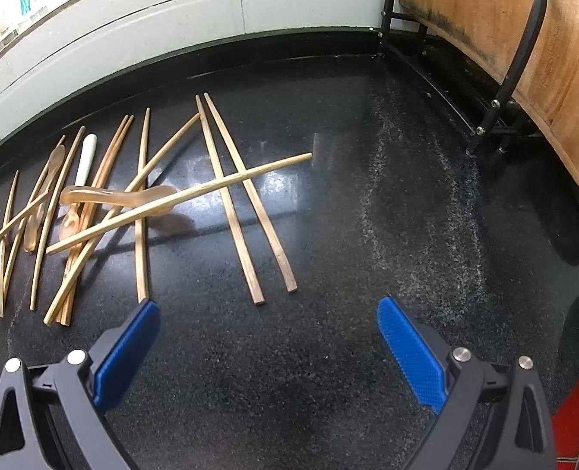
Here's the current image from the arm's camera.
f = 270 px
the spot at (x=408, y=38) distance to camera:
33.0 cm
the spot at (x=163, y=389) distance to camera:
15.1 cm
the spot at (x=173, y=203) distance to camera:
19.5 cm
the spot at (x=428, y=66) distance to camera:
33.9 cm
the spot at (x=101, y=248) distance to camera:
19.7 cm
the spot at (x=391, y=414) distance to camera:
14.6 cm
